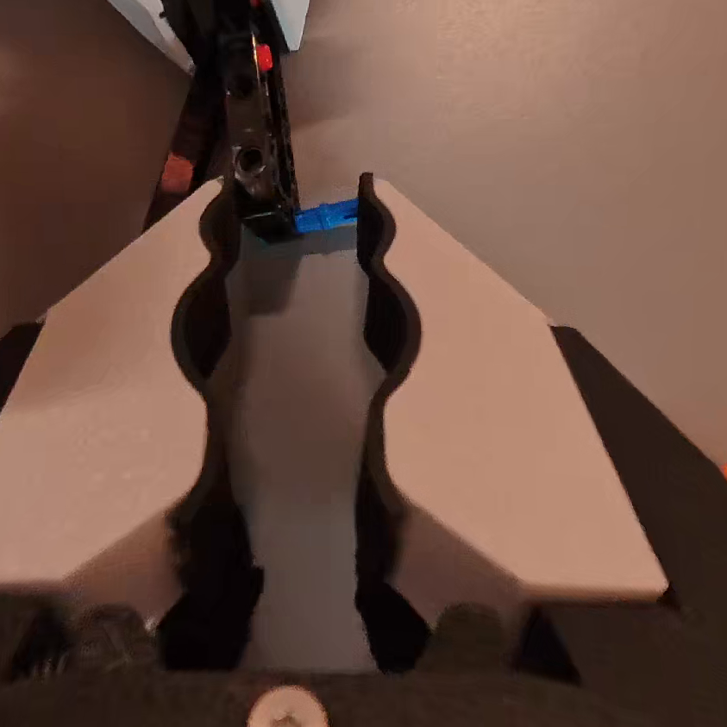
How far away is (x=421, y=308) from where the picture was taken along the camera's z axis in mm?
97

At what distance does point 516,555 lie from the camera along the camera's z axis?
0.071 meters

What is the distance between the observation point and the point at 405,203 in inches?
4.68

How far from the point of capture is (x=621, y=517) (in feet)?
0.247

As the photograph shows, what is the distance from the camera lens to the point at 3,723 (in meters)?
0.052

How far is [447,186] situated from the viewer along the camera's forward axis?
154mm

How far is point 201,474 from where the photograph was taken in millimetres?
74
